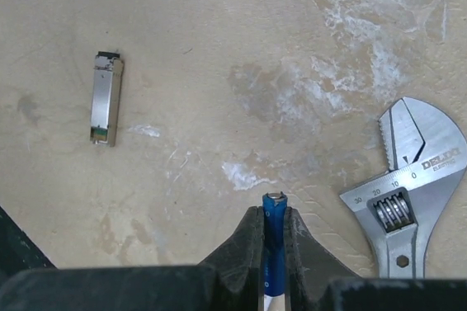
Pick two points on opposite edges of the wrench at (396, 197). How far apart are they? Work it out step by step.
Real size ≈ 8.3 cm
Opposite edges: (374, 255), (432, 105)
Size in the image = √((432 − 374)² + (255 − 105)²) = 161 px
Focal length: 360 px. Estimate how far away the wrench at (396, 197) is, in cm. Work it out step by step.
Depth = focal length × real size ÷ size in the image = 360 × 8.3 ÷ 161 = 18.6 cm
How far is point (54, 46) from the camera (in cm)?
24.0
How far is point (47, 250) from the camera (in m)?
0.249
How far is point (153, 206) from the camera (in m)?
0.229
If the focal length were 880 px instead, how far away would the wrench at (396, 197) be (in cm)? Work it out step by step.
Depth = focal length × real size ÷ size in the image = 880 × 8.3 ÷ 161 = 45.4 cm
